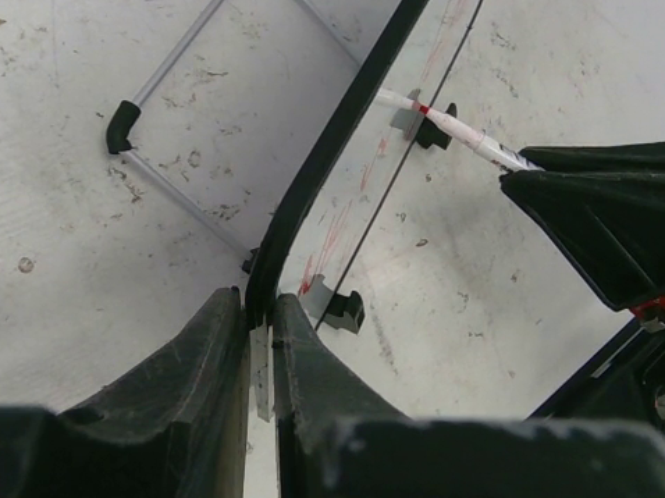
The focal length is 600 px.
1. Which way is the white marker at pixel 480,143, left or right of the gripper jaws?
Right.
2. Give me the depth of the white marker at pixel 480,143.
~29.0 cm.
